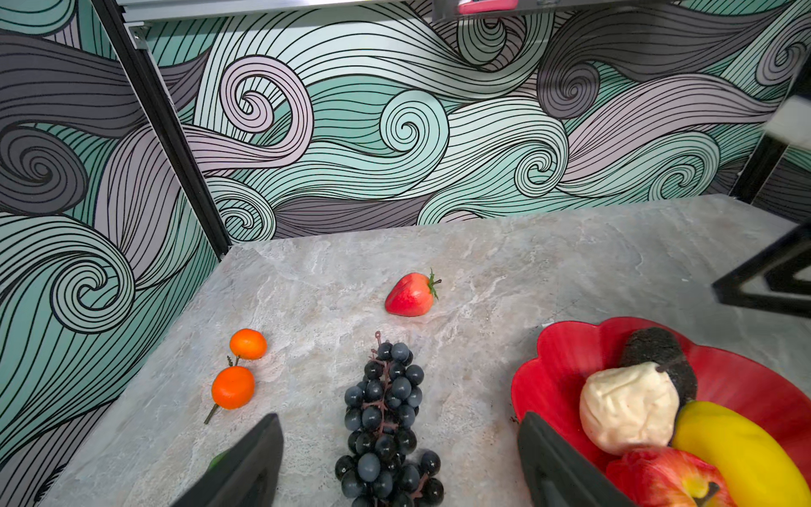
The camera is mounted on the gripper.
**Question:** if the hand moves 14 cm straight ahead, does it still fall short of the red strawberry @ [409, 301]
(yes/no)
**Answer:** Yes

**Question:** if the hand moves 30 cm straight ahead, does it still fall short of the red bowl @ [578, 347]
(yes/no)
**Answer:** No

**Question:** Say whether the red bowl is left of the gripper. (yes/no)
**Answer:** No

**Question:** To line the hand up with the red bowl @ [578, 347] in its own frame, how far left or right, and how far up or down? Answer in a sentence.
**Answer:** The sideways and vertical offset from the gripper's axis to the red bowl @ [578, 347] is 19.7 cm to the right and 13.4 cm down.

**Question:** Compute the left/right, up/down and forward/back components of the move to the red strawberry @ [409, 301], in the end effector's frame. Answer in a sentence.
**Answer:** In the gripper's own frame, the offset from the fingertips to the red strawberry @ [409, 301] is 1.3 cm to the right, 13.9 cm down and 26.3 cm forward.

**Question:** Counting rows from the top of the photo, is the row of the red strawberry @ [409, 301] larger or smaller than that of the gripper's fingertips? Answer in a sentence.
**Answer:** The row number is smaller for the red strawberry @ [409, 301].

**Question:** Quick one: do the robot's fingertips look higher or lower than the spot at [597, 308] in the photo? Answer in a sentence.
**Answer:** In the photo, the robot's fingertips appear lower than the spot at [597, 308].

